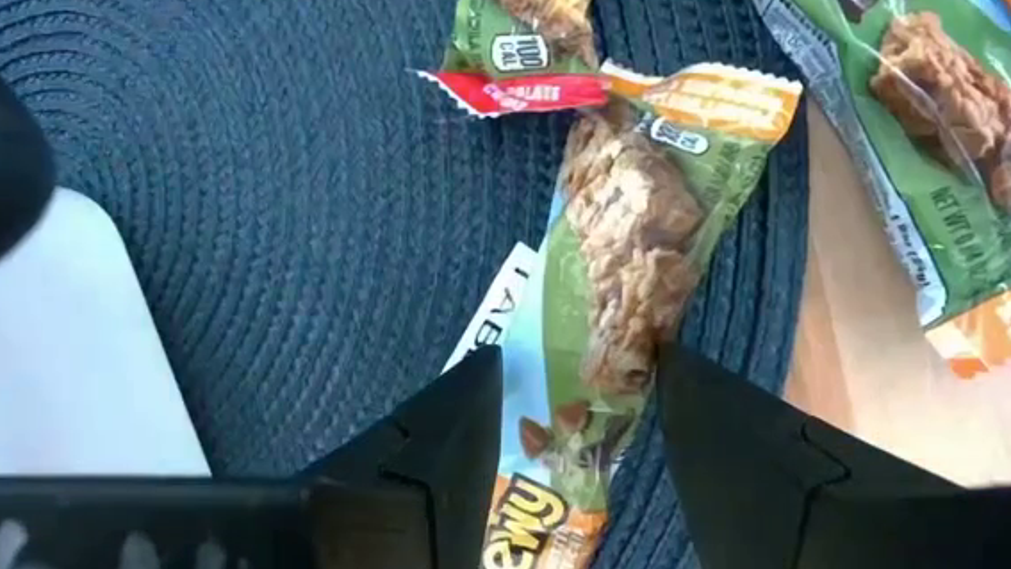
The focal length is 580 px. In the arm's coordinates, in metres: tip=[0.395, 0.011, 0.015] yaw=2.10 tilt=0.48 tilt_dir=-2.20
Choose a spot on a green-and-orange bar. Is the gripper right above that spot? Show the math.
Green-and-orange bar: at (642, 238)
Going straight down, the gripper lands at: (583, 372)
Error right in the picture ≈ 0.011 m
Error up in the picture ≈ 0.025 m
Picture right, in the arm's axes = (cos(yaw), sin(yaw)) = (cos(2.10), sin(2.10)) = (-0.505, 0.863)
Picture up, in the arm's axes = (-sin(yaw), cos(yaw)) = (-0.863, -0.505)
Move = error right * picture right + error up * picture up = 0.011 * (-0.505, 0.863) + 0.025 * (-0.863, -0.505) = (-0.027, -0.003) m
New position = tip + move = (0.395, 0.011) + (-0.027, -0.003) = (0.368, 0.008) m
Distance to move = sqrt((-0.027)^2 + (-0.003)^2) = 0.027 m
Lined up (within 0.02 m)? 0.027 >= 0.02, so no
